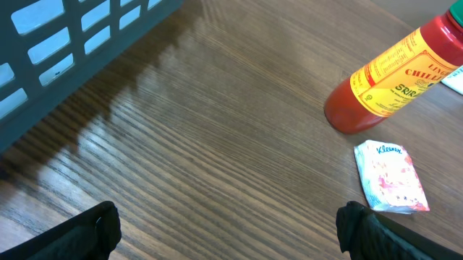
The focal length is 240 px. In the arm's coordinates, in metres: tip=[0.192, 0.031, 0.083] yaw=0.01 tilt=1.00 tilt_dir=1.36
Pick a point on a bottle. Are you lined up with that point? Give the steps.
Bottle: pixel (414, 65)
Spot straight below the gripper: (188, 234)
Gap right in the picture ≈ 0.161 m
Gap up in the picture ≈ 0.128 m
Picture right, in the arm's axes = (cos(yaw), sin(yaw)) = (cos(0.01), sin(0.01)) = (1.000, 0.010)
Picture up, in the arm's axes = (-sin(yaw), cos(yaw)) = (-0.010, 1.000)
Move = gap right * picture right + gap up * picture up = 0.161 * (1.000, 0.010) + 0.128 * (-0.010, 1.000) = (0.160, 0.130) m
New position = tip + move = (0.192, 0.031) + (0.160, 0.130) = (0.352, 0.161) m
Length of the move = sqrt(0.160^2 + 0.130^2) = 0.206 m
Lined up (within 0.02 m)? 0.206 >= 0.02, so no
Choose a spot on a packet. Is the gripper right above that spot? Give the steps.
Packet: pixel (391, 184)
Spot straight below the gripper: (188, 234)
Gap right in the picture ≈ 0.197 m
Gap up in the picture ≈ 0.050 m
Picture right, in the arm's axes = (cos(yaw), sin(yaw)) = (cos(0.01), sin(0.01)) = (1.000, 0.010)
Picture up, in the arm's axes = (-sin(yaw), cos(yaw)) = (-0.010, 1.000)
Move = gap right * picture right + gap up * picture up = 0.197 * (1.000, 0.010) + 0.050 * (-0.010, 1.000) = (0.197, 0.052) m
New position = tip + move = (0.192, 0.031) + (0.197, 0.052) = (0.389, 0.083) m
Length of the move = sqrt(0.197^2 + 0.052^2) = 0.204 m
Lined up (within 0.02 m)? 0.204 >= 0.02, so no
